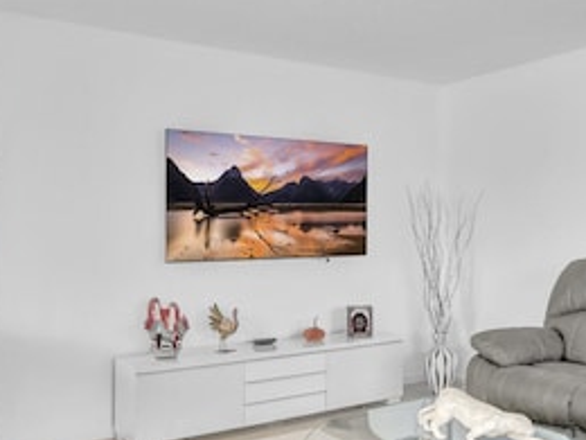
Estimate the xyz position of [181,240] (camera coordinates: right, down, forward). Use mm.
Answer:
(-656, 129, 4791)

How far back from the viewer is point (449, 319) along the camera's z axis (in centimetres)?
560

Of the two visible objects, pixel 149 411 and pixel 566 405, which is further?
pixel 149 411

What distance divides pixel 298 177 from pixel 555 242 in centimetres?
183

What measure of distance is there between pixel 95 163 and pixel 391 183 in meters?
2.12

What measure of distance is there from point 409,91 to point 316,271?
5.37ft

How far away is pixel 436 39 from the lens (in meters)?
4.49

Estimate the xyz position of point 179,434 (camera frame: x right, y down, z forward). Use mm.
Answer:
(-608, 1209, 4314)

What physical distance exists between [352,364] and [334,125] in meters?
1.73

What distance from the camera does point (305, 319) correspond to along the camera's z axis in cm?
524

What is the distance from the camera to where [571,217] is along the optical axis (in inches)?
180

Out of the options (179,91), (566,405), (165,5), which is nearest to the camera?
(566,405)

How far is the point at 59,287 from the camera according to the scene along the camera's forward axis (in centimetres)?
451

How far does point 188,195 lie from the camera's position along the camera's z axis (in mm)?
4800

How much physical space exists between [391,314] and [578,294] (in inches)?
70.1

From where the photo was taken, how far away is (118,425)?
4.51m

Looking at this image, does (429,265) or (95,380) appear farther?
(429,265)

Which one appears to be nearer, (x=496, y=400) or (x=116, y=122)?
(x=496, y=400)

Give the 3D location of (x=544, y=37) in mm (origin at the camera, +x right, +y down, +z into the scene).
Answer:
(1556, -1142, 4322)

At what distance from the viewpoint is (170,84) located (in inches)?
190

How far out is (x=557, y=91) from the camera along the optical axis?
186 inches

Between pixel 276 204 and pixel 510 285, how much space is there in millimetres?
1764

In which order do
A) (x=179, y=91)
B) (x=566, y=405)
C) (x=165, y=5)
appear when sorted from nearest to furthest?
(x=566, y=405) < (x=165, y=5) < (x=179, y=91)
